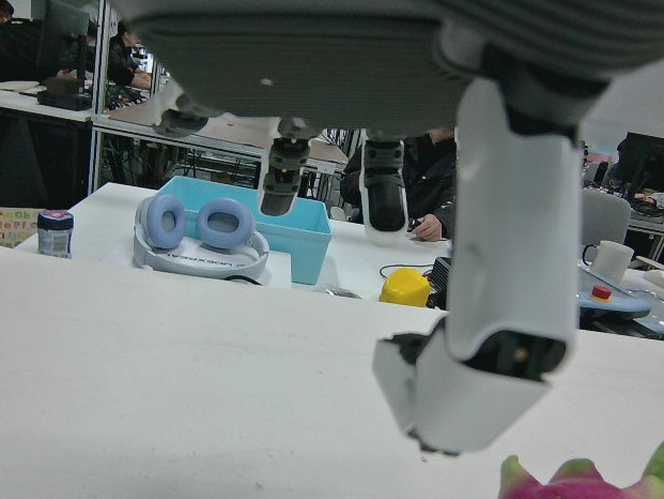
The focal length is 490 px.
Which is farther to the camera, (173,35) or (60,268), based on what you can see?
(60,268)

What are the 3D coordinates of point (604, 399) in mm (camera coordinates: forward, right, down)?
(555, 306, 168)

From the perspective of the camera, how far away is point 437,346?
8.2 centimetres

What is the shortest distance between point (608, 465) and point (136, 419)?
1.342 ft

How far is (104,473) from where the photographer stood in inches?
12.78

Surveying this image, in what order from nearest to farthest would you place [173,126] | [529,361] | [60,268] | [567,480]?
[529,361] → [173,126] → [567,480] → [60,268]

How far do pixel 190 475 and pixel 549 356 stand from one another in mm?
327

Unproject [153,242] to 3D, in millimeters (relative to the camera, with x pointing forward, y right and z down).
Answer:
(719, -260, -10)

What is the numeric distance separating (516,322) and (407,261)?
1089 millimetres

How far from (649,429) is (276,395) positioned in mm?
391

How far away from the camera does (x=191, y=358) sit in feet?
1.533

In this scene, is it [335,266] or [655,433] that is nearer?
[655,433]

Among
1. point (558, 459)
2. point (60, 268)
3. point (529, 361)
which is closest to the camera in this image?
point (529, 361)

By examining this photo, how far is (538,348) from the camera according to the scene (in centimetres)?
7.0

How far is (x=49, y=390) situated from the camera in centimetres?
38.7

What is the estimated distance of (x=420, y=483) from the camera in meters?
0.376

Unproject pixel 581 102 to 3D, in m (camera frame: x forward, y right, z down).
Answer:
(0.071, 0.036, -0.021)

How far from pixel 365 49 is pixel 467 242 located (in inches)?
1.36

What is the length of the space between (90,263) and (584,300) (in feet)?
2.475

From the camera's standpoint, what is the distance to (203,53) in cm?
7.9

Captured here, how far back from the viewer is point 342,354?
527 millimetres

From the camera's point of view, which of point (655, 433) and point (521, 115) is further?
point (655, 433)

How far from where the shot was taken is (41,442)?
33.7 cm
